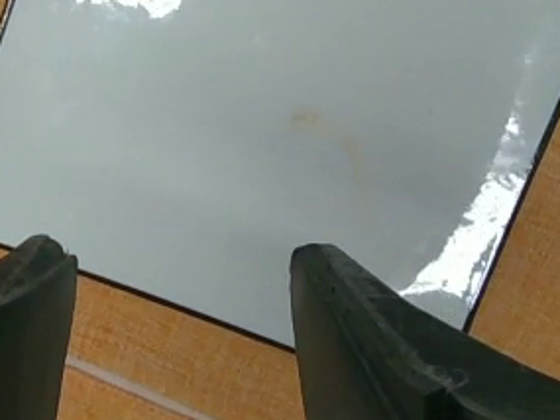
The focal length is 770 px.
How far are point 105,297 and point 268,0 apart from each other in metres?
0.137

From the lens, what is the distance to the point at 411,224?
0.316 m

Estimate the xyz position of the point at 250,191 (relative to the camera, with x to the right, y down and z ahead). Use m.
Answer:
(-0.012, -0.008, 0.308)

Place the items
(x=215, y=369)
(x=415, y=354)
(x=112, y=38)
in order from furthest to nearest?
(x=215, y=369)
(x=112, y=38)
(x=415, y=354)

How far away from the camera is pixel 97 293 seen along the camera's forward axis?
0.315 m

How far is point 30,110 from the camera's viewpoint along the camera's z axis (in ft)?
0.957

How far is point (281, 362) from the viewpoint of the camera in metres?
0.326

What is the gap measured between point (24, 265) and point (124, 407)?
219 millimetres

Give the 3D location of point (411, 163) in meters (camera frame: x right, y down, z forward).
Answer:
(0.051, -0.019, 0.312)

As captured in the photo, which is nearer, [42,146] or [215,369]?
[42,146]

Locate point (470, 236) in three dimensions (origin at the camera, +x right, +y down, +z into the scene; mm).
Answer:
(75, 10, 318)

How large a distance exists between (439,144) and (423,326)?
8.62 inches

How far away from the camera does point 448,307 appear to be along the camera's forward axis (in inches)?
12.66

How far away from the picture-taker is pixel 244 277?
313mm

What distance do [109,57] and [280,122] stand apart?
0.235 feet

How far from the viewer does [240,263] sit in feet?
1.024

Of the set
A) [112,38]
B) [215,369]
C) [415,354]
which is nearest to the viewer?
[415,354]

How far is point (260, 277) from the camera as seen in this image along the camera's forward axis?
31.4cm

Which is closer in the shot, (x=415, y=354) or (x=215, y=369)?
(x=415, y=354)

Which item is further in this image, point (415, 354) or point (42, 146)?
point (42, 146)

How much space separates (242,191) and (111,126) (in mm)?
58

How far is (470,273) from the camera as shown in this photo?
32.0cm

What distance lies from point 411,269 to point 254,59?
105mm
